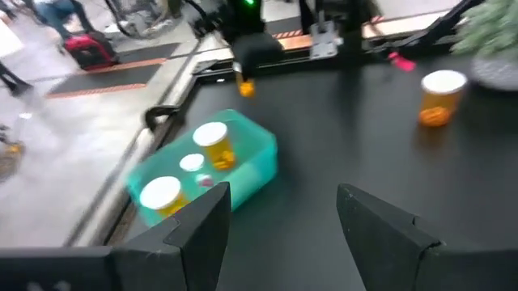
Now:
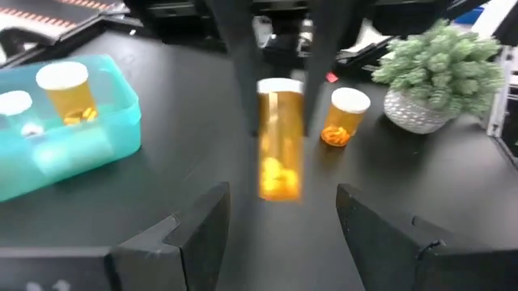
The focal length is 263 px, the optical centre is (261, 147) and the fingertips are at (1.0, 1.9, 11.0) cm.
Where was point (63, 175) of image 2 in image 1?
[235, 205]
